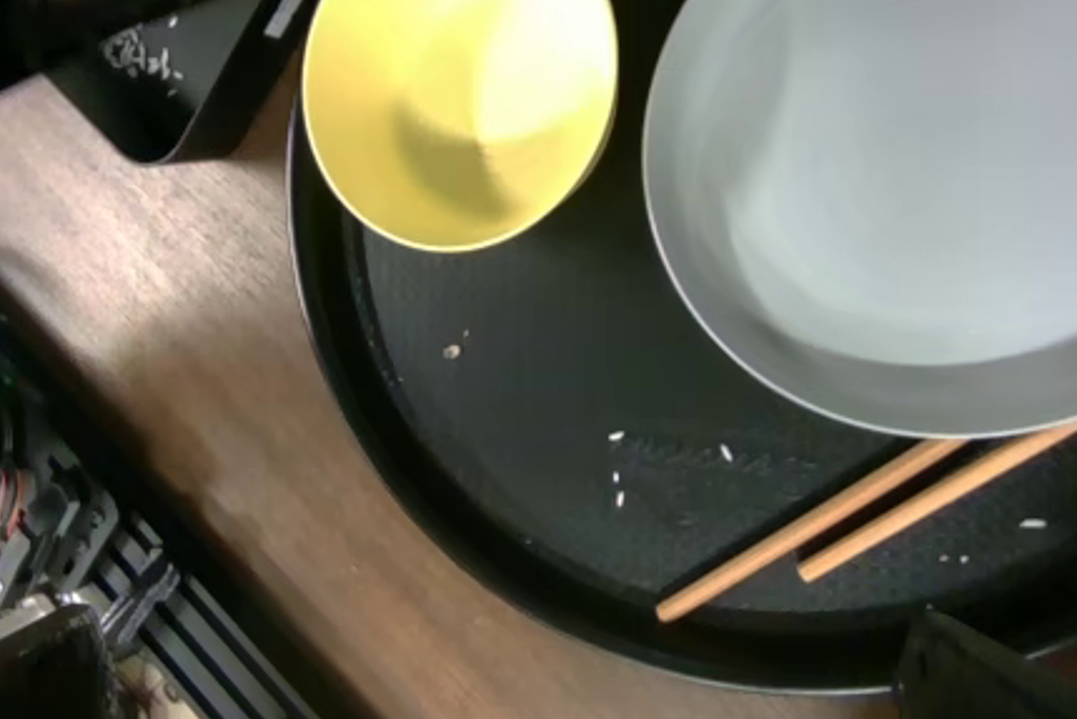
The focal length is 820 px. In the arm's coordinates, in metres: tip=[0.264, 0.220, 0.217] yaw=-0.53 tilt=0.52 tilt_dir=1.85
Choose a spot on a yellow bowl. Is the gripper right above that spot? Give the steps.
Yellow bowl: pixel (462, 36)
Where the gripper would land: (723, 408)
Error right in the image ≈ -0.105 m
Error up in the image ≈ 0.144 m
Image right, in the arm's axes = (cos(yaw), sin(yaw)) = (cos(-0.53), sin(-0.53)) = (0.863, -0.506)
Image up, in the arm's axes = (-sin(yaw), cos(yaw)) = (0.506, 0.863)
Move = error right × image right + error up × image up = -0.105 × (0.863, -0.506) + 0.144 × (0.506, 0.863) = (-0.018, 0.177) m
New position = tip + move = (0.264, 0.220) + (-0.018, 0.177) = (0.246, 0.397) m
Distance to move = √((-0.018)² + 0.177²) = 0.178 m
Lined up (within 0.02 m)? 0.178 ≥ 0.02, so no
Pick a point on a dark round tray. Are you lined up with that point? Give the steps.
Dark round tray: pixel (544, 432)
Where the gripper would land: (723, 408)
Error right in the image ≈ -0.071 m
Error up in the image ≈ -0.014 m
Image right, in the arm's axes = (cos(yaw), sin(yaw)) = (cos(-0.53), sin(-0.53)) = (0.863, -0.506)
Image up, in the arm's axes = (-sin(yaw), cos(yaw)) = (0.506, 0.863)
Move = error right × image right + error up × image up = -0.071 × (0.863, -0.506) + (-0.014) × (0.506, 0.863) = (-0.068, 0.024) m
New position = tip + move = (0.264, 0.220) + (-0.068, 0.024) = (0.196, 0.244) m
Distance to move = √((-0.068)² + 0.024²) = 0.072 m
Lined up (within 0.02 m)? 0.072 ≥ 0.02, so no
